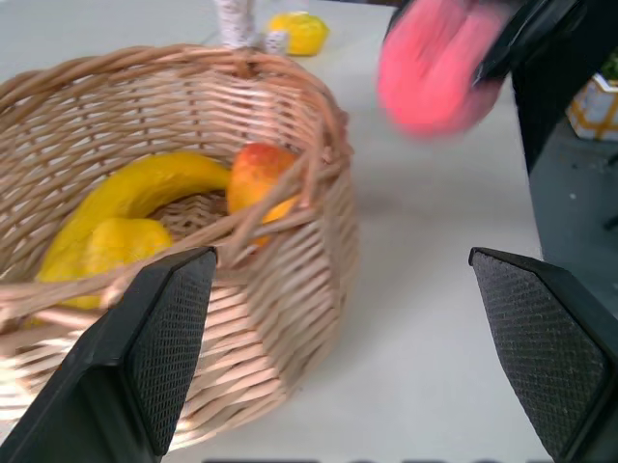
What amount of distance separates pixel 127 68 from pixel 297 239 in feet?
0.586

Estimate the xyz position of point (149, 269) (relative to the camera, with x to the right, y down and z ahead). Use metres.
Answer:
(-0.033, 0.008, 0.078)

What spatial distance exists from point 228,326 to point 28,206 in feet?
0.560

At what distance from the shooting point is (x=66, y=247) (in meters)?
0.190

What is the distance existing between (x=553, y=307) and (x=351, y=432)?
0.131 m

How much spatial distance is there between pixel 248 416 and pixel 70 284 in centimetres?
9.4

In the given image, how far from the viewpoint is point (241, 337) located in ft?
0.425

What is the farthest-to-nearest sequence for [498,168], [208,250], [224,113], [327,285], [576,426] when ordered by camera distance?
[498,168], [224,113], [327,285], [208,250], [576,426]

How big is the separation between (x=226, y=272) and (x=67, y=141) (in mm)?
182

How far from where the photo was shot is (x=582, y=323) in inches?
2.45

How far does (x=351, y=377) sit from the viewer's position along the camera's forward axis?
0.618 ft

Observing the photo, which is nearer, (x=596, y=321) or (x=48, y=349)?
(x=596, y=321)

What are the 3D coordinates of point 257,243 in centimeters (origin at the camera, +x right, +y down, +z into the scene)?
(-1.6, 0.3, 11.9)

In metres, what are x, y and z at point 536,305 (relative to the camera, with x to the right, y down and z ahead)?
(0.045, 0.014, 0.074)

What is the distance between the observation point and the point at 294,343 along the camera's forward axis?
0.150 m

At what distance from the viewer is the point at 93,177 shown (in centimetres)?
24.6

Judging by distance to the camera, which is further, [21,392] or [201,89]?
[201,89]

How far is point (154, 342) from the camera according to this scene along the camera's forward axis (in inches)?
2.59

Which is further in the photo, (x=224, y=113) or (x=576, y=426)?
(x=224, y=113)

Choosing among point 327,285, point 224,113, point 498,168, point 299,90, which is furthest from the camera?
point 498,168

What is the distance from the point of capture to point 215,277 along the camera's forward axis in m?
0.109

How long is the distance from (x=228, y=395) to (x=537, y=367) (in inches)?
4.43

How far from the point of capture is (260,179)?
193mm
